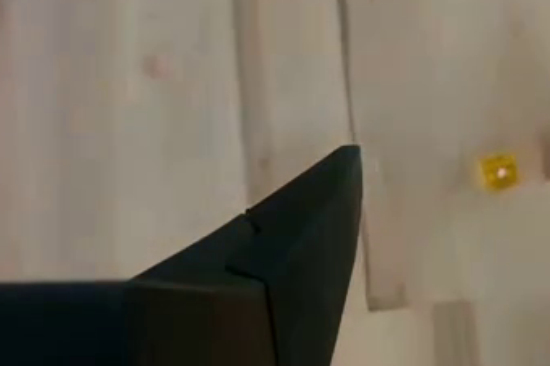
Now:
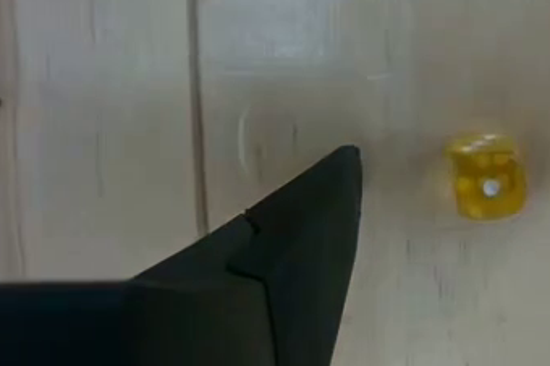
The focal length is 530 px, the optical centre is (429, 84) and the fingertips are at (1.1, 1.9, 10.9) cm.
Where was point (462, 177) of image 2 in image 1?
[486, 169]
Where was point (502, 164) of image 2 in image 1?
[505, 161]
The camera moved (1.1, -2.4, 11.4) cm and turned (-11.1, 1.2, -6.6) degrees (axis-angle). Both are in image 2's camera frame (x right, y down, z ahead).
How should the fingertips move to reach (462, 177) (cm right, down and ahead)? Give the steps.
Same point in image 1: (486, 169)
Lens distortion: small
Without the rotation = (486, 169) rotated by (11.1, -1.2, 6.6) degrees = (470, 71)
Shift in y = 71 - 177 = -106 px
Pixels from centre = 71 - 84 = -13 px
Depth = (focal length × move down - pixels from centre × move ahead) / shift = (530 × (-2.4) - (-13) × 11.4) / (-106) = (-1272 - (-148.2)) / (-106) = -1123.8 / (-106) = 10.6 cm
Right of the camera = (x - centre x) × depth / focal length = (462 - 429) × 10.6 / 530 = 0.7 cm
Down from the camera = (y - centre y) × depth / focal length = (177 - 84) × 10.6 / 530 = 1.9 cm
From the fingertips = (right, down, depth) - fingertips = (0.7, 1.9, 10.6) - (1.1, 1.9, 10.9) = (-0.4, 0.0, -0.3) cm
If I closed now, would that point be between the fingertips? yes
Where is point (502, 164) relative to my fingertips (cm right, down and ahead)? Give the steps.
Same point in image 1: (505, 161)
Lens distortion: small
Without the rotation = (505, 161) rotated by (11.1, -1.2, 6.6) degrees = (490, 65)
Shift in y = 65 - 164 = -99 px
Pixels from centre = 65 - 84 = -19 px
Depth = (focal length × move down - pixels from centre × move ahead) / shift = (530 × (-2.4) - (-19) × 11.4) / (-99) = (-1272 - (-216.6)) / (-99) = -1055.4 / (-99) = 10.7 cm
Right of the camera = (x - centre x) × depth / focal length = (502 - 429) × 10.7 / 530 = 1.5 cm
Down from the camera = (y - centre y) × depth / focal length = (164 - 84) × 10.7 / 530 = 1.6 cm
From the fingertips = (right, down, depth) - fingertips = (1.5, 1.6, 10.7) - (1.1, 1.9, 10.9) = (0.4, -0.3, -0.2) cm
If I closed now, would that point be between the fingertips? yes
